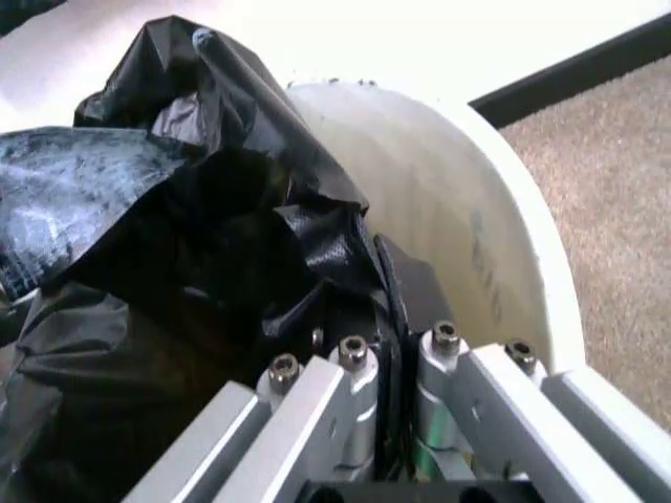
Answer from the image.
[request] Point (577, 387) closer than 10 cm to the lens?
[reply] yes
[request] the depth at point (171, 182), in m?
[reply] 0.130 m
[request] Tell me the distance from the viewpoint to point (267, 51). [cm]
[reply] 37.2 cm
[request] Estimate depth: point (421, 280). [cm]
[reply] 11.5 cm
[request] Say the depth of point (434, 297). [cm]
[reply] 11.0 cm
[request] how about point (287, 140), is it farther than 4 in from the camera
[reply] yes
